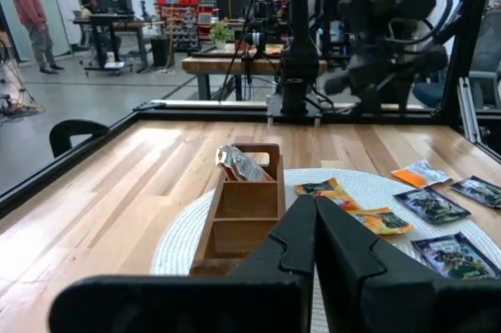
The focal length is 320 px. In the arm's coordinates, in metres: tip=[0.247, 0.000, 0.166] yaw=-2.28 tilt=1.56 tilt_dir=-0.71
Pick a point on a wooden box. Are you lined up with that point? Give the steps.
Wooden box: pixel (248, 203)
Spot straight below the gripper: below the image
Offset right in the image ≈ -0.058 m
Offset up in the image ≈ 0.241 m
Image right, in the arm's axes = (cos(yaw), sin(yaw)) = (cos(-2.28), sin(-2.28)) = (-0.651, -0.759)
Image up, in the arm's axes = (-sin(yaw), cos(yaw)) = (0.759, -0.651)
Move = offset right × image right + offset up × image up = -0.058 × (-0.651, -0.759) + 0.241 × (0.759, -0.651) = (0.221, -0.113) m
Target = tip + move = (0.247, 0.000) + (0.221, -0.113) = (0.468, -0.113) m
Distance to move = √(0.221² + (-0.113)²) = 0.248 m
Lined up (within 0.02 m)? 0.248 ≥ 0.02, so no
